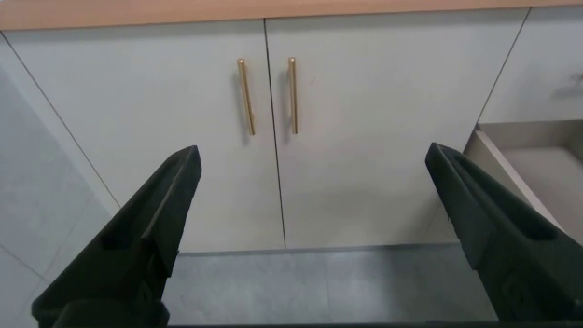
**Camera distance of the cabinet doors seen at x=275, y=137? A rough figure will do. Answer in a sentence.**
From the viewpoint of this photo, the cabinet doors seen at x=275, y=137 is 60 cm away.

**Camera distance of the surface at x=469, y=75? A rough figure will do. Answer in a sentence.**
From the viewpoint of this photo, the surface at x=469, y=75 is 53 cm away.

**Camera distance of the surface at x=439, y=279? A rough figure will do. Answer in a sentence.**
From the viewpoint of this photo, the surface at x=439, y=279 is 91 cm away.

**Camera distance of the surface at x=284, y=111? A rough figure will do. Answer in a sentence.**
From the viewpoint of this photo, the surface at x=284, y=111 is 56 cm away.

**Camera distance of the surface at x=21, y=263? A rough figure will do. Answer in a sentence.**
From the viewpoint of this photo, the surface at x=21, y=263 is 50 cm away.

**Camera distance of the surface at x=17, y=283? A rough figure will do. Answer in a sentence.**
From the viewpoint of this photo, the surface at x=17, y=283 is 49 cm away.

